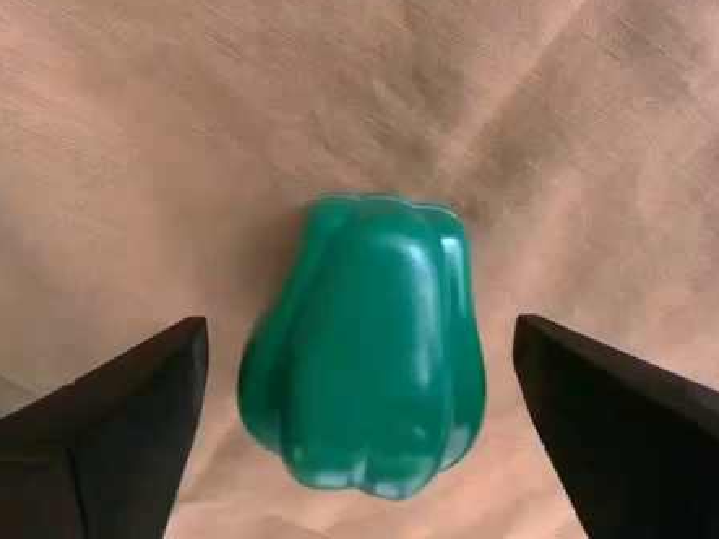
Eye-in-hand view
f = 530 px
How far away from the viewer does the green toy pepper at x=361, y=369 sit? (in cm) Roughly 8.4 cm from the viewpoint.
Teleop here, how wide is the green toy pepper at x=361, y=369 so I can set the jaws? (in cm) Best guess: 4.0 cm.
